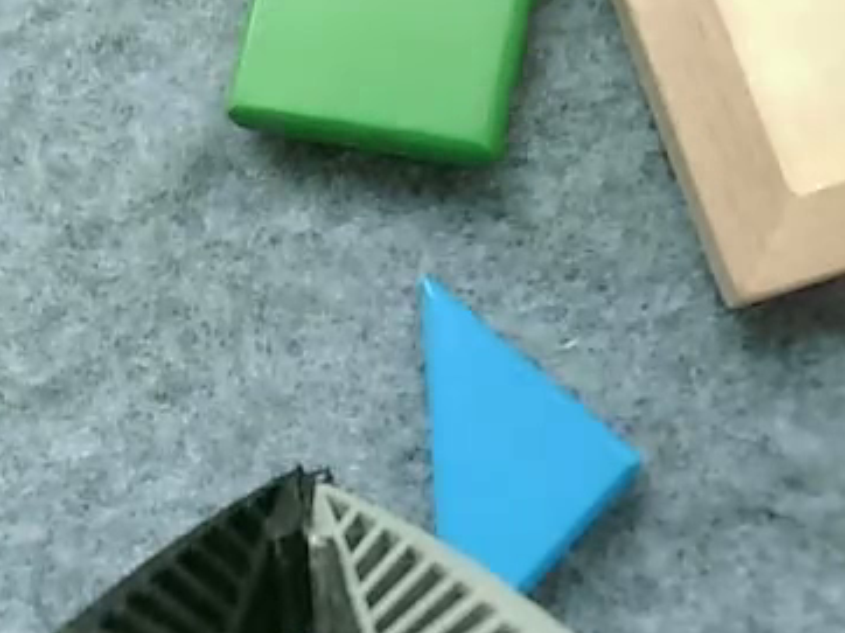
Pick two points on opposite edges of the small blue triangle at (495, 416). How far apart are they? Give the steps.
Actual size ≈ 1.9 cm
Opposite edges: (433, 491), (536, 367)
Size in the image = √((536 - 433)² + (491 - 367)²) = 161 px
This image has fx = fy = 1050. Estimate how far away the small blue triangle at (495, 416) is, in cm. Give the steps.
Depth = focal length × actual size / size in the image = 1050 × 1.9 / 161 = 12.4 cm
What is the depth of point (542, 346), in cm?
13.6
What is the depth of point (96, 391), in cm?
14.5
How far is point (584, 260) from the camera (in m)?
0.14
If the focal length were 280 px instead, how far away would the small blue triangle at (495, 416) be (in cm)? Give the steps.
Depth = focal length × actual size / size in the image = 280 × 1.9 / 161 = 3.3 cm
